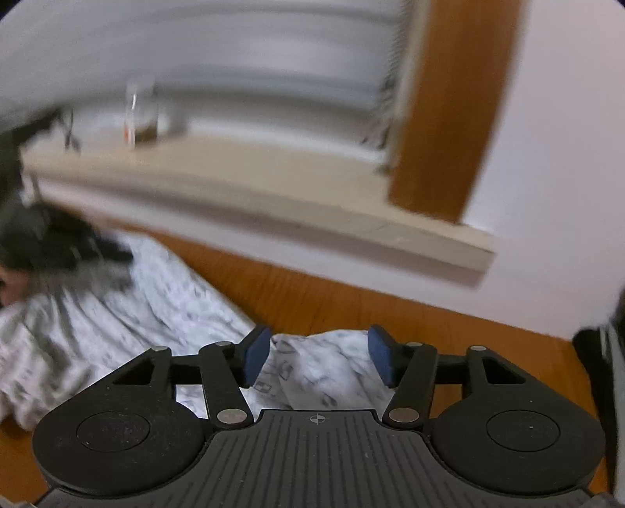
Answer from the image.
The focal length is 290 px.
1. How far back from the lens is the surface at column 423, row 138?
approximately 8.3 inches
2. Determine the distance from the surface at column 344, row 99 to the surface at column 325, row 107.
approximately 1.6 inches
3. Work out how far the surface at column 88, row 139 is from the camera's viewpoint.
approximately 11.3 inches
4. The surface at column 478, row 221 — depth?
approximately 9.7 inches
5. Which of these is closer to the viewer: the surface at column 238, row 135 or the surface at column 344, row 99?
the surface at column 344, row 99
